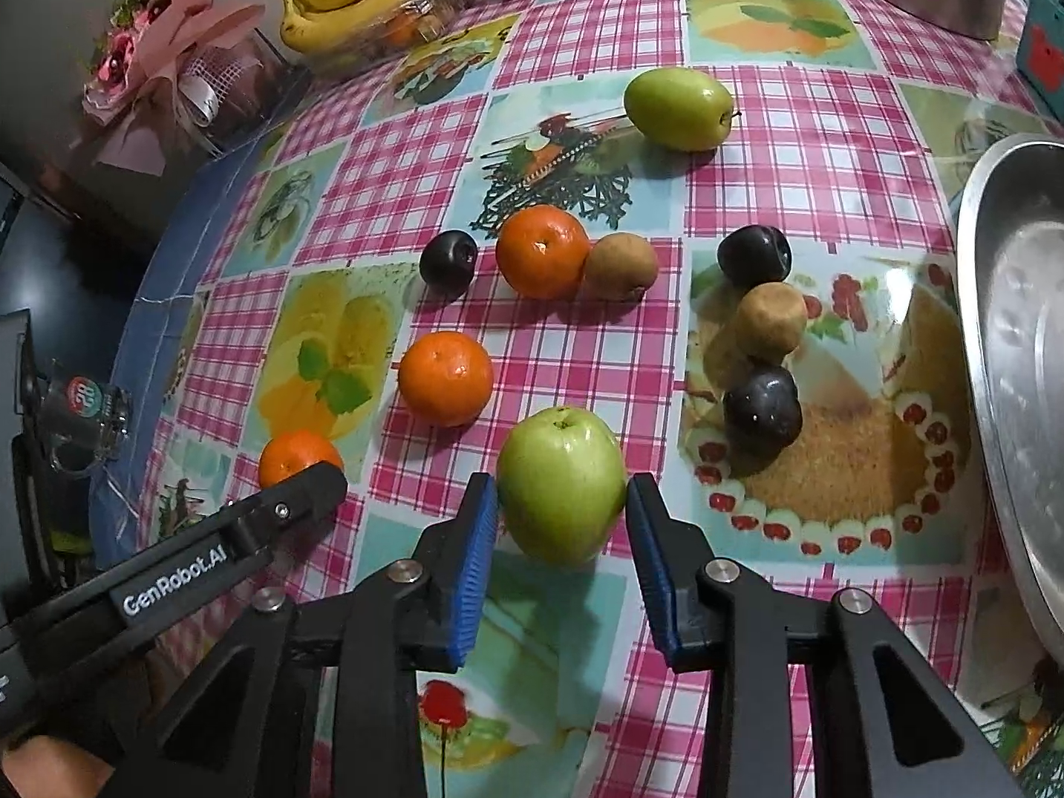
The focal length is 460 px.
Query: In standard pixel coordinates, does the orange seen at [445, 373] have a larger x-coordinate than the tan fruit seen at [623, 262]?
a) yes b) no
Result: b
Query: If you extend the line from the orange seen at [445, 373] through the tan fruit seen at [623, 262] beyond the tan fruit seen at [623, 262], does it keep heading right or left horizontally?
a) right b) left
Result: a
